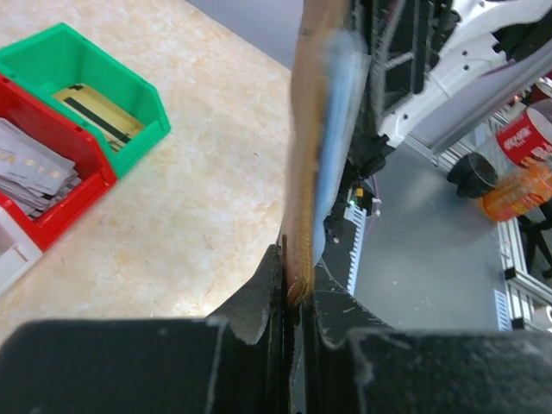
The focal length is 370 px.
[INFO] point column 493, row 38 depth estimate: 464 millimetres.
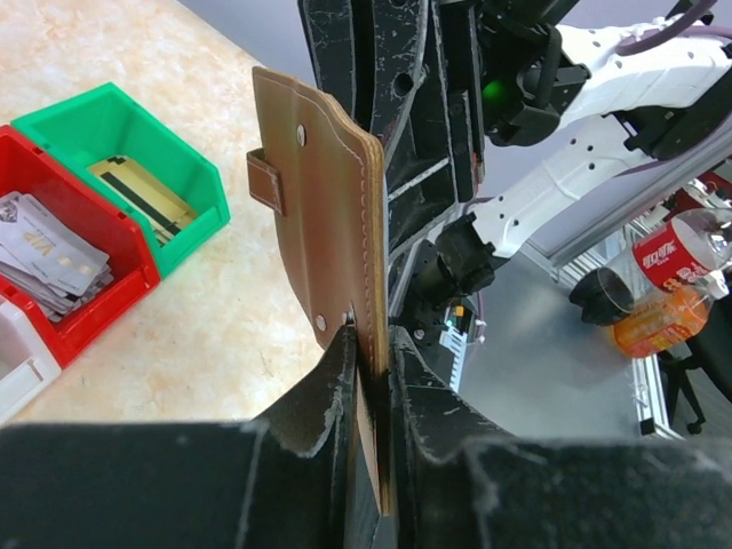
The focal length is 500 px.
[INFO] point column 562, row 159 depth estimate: 540 millimetres.
